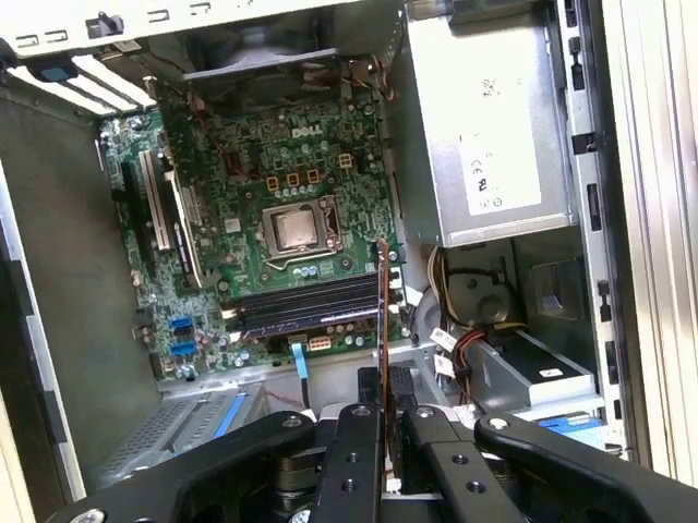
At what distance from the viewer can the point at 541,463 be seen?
0.10 m

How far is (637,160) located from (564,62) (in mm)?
67

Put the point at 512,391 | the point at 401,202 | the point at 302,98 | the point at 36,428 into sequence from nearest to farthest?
the point at 36,428, the point at 512,391, the point at 302,98, the point at 401,202

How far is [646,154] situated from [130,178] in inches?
15.07

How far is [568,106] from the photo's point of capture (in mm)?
237

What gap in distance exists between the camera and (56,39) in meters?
0.22

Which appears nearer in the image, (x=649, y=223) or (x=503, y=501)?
(x=503, y=501)

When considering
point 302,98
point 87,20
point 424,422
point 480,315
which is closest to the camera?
point 424,422

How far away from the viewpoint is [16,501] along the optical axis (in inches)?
9.63

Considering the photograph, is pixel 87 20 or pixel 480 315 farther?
pixel 480 315

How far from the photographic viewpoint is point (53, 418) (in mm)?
247

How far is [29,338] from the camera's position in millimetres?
241

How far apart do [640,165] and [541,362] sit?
138 mm

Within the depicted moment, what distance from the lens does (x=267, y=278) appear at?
0.39 m

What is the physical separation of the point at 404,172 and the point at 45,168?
0.27 meters

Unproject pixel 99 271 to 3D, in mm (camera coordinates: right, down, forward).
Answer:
(-203, 5, 347)

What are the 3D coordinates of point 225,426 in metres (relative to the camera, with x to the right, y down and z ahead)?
(-0.095, 0.123, 0.327)

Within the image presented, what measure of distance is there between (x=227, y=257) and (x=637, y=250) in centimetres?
30.5

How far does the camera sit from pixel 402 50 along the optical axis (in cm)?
25.9

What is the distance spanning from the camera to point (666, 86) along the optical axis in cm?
22.9

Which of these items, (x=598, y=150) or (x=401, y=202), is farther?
(x=401, y=202)

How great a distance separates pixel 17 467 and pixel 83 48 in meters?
0.24

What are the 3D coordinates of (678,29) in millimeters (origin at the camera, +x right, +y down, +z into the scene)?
(174, -125, 227)
